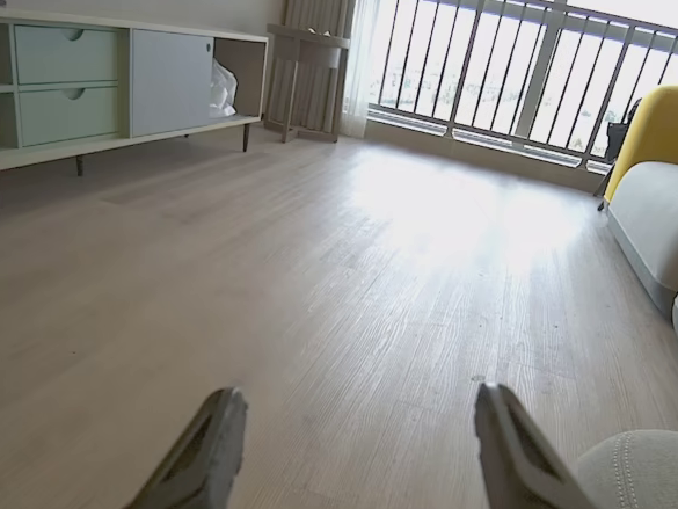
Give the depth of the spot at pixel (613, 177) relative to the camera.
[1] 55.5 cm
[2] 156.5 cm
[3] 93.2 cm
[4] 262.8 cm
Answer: [4] 262.8 cm
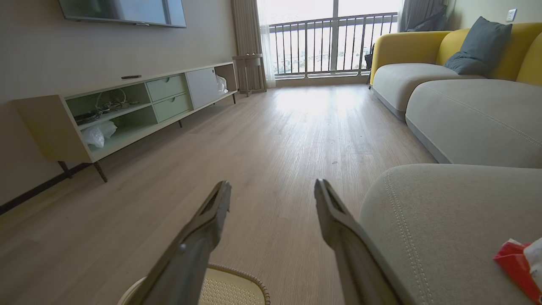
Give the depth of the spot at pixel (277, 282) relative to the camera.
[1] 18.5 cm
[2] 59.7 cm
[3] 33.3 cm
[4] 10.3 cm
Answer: [2] 59.7 cm
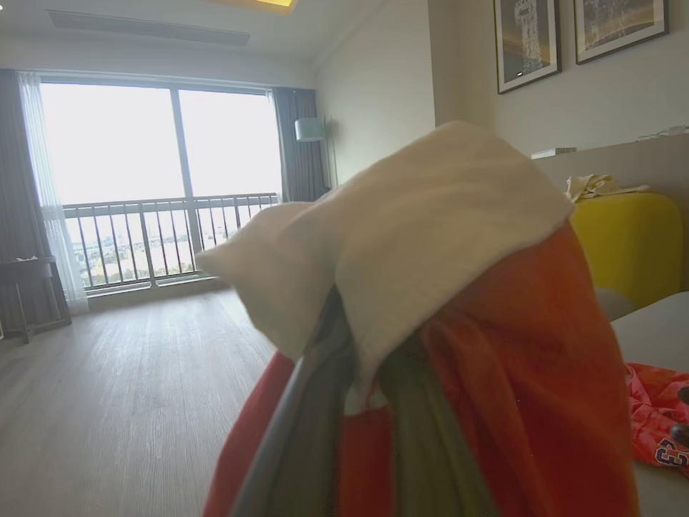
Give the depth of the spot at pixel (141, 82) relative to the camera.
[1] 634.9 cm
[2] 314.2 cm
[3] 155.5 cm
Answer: [2] 314.2 cm
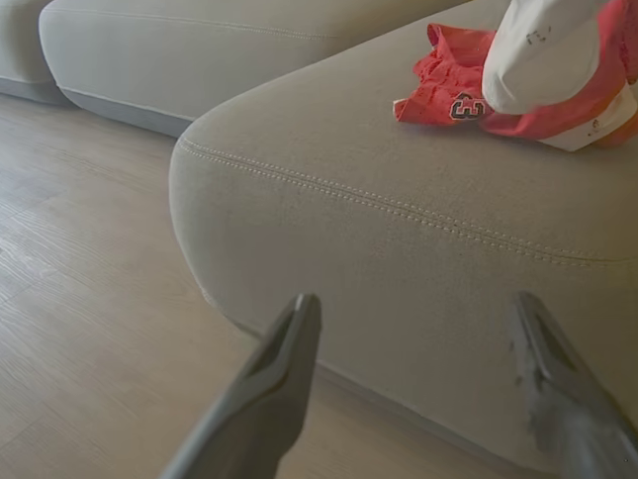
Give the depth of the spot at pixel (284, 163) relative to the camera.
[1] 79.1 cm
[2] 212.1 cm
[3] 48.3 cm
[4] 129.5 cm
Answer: [3] 48.3 cm
